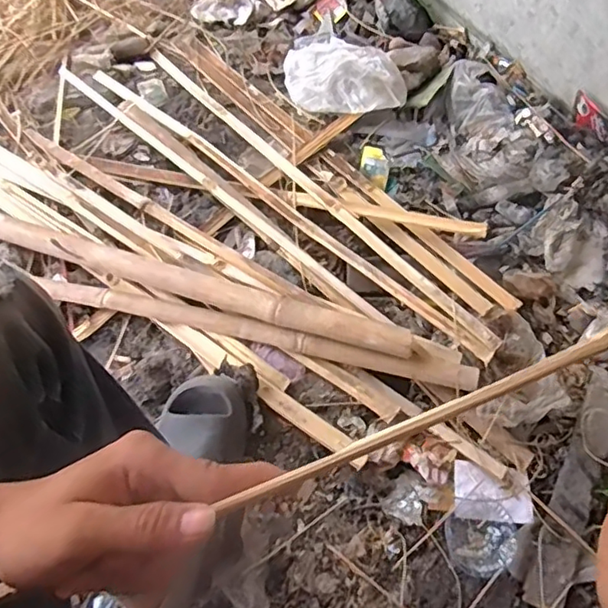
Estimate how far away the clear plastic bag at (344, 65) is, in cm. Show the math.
Edge pixels: (284, 82), (405, 82)
Actual size ≈ 23.4 cm
Size in pixels = 405 − 284 = 121 px
Focal length ≈ 560 px
Depth = focal length × actual size ÷ size in pixels = 560 × 23.4 ÷ 121 = 108.3 cm
